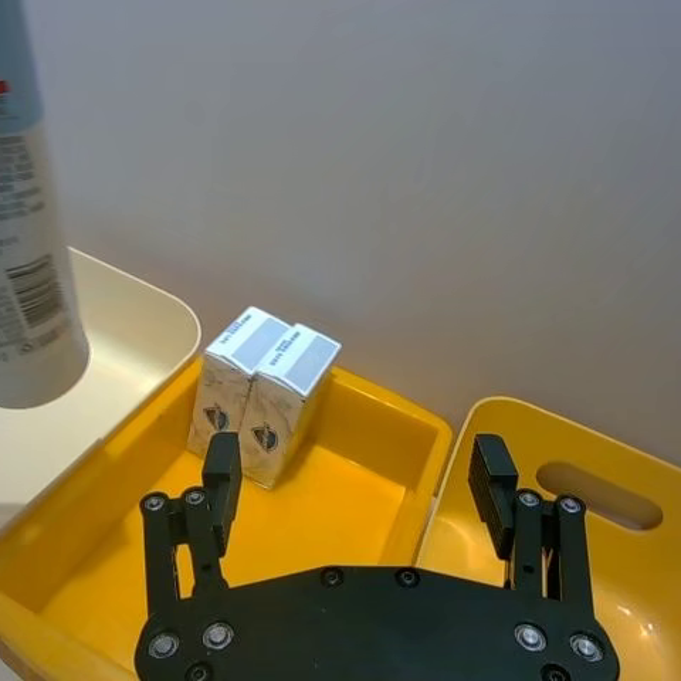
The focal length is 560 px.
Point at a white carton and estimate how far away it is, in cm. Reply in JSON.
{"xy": [290, 375], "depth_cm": 34.6}
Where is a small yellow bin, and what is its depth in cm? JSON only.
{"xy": [57, 588], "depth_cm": 31.4}
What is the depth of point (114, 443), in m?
0.318
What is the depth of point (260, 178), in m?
0.369
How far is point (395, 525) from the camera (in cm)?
39.2
